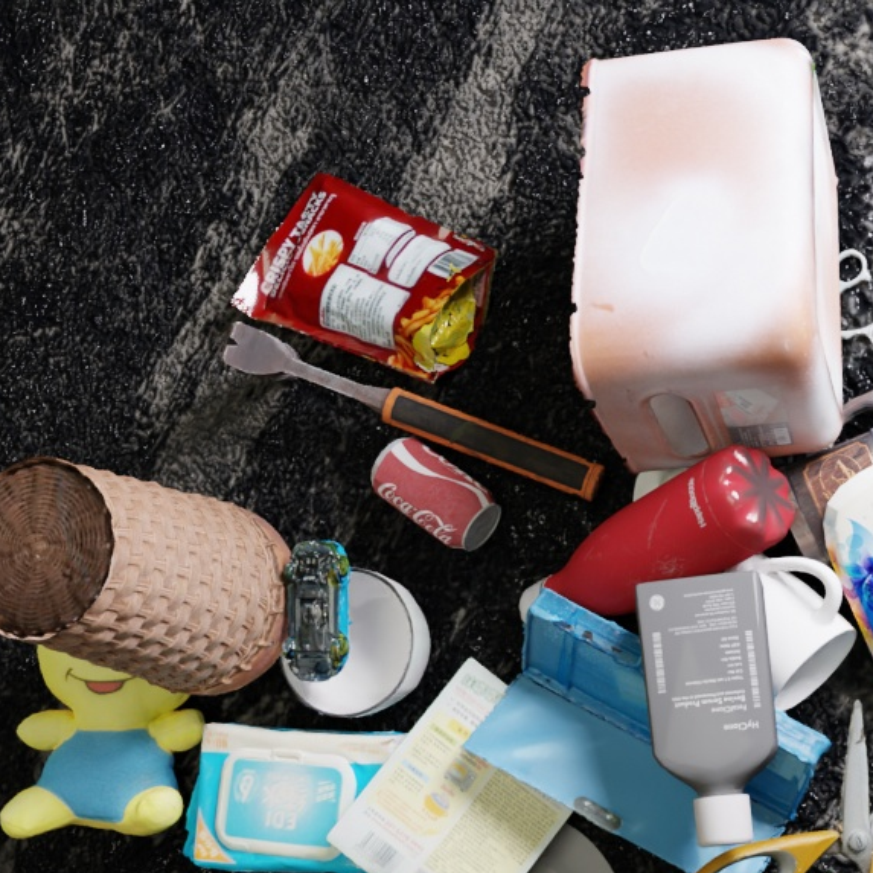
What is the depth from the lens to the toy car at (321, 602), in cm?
104.3
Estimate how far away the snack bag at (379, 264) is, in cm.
112.9
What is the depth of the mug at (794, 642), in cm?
97.7
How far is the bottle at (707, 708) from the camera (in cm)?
91.6
